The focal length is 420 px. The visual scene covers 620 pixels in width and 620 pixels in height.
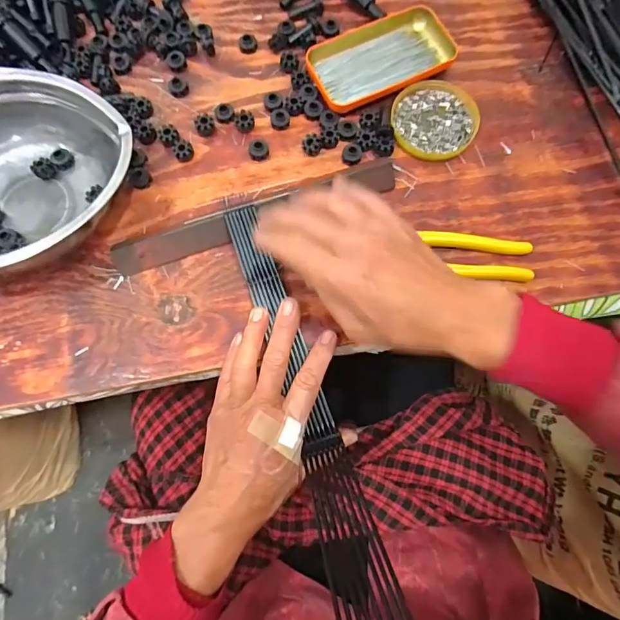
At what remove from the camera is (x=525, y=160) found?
1.328 feet

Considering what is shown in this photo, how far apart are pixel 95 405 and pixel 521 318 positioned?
3.647ft

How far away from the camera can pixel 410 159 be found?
40.8 cm

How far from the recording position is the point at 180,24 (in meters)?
0.44

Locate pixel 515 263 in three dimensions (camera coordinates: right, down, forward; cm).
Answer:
(18.4, -4.2, 37.4)

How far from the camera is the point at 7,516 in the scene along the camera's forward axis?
104.3cm

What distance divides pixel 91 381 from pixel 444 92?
0.43 meters

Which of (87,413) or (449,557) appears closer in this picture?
(449,557)

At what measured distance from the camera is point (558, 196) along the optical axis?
0.40 m

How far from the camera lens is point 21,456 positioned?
90.5 centimetres

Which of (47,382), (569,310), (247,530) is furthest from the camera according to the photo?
(569,310)

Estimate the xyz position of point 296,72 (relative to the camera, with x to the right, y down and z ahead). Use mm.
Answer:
(-13, -241, 423)

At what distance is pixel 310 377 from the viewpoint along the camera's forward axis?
333mm

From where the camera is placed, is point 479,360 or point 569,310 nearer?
point 479,360

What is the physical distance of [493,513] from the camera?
0.42m

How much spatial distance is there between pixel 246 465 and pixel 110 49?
0.44 metres

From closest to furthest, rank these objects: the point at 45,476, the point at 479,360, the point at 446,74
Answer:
the point at 479,360, the point at 446,74, the point at 45,476

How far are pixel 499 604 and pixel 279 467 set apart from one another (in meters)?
0.25

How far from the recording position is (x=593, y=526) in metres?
0.63

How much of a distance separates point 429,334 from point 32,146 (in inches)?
16.16

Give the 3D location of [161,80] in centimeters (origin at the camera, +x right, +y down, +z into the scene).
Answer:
(-15.6, -24.2, 43.8)

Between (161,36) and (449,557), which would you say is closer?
(449,557)

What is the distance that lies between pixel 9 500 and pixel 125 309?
893 millimetres
